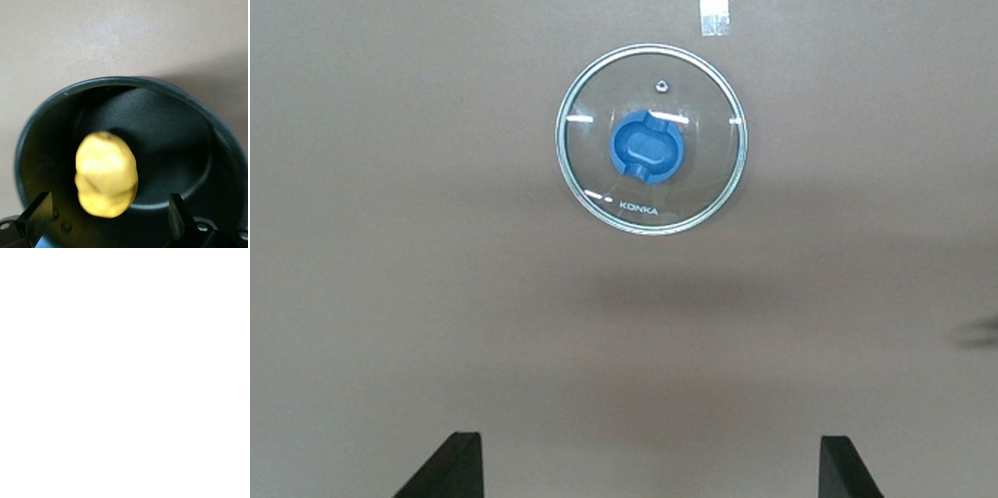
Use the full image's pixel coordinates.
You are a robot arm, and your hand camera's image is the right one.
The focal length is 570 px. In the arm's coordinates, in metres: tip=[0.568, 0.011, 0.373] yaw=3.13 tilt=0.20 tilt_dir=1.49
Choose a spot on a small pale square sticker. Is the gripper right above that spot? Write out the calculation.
Small pale square sticker: pixel (718, 16)
Going straight down, the gripper lands at: (682, 182)
Gap right in the image ≈ 0.033 m
Gap up in the image ≈ 0.142 m
Image right, in the arm's axes = (cos(yaw), sin(yaw)) = (cos(3.13), sin(3.13)) = (-1.000, 0.012)
Image up, in the arm's axes = (-sin(yaw), cos(yaw)) = (-0.012, -1.000)
Move = gap right · image right + gap up · image up = 0.033 · (-1.000, 0.012) + 0.142 · (-0.012, -1.000) = (-0.035, -0.142) m
New position = tip + move = (0.568, 0.011) + (-0.035, -0.142) = (0.533, -0.131) m
Length of the move = √((-0.035)² + (-0.142)²) = 0.146 m
Lined up (within 0.02 m)? 0.146 ≥ 0.02, so no
